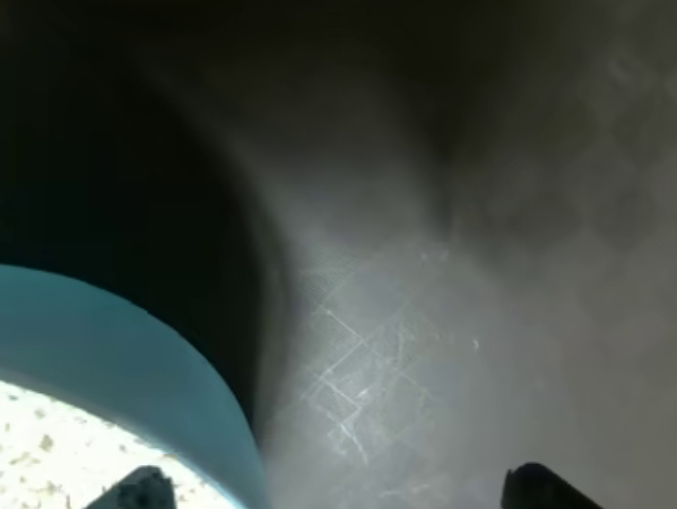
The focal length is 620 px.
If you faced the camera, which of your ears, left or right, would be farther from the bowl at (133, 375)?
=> left
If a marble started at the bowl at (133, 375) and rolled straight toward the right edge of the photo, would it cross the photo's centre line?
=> yes
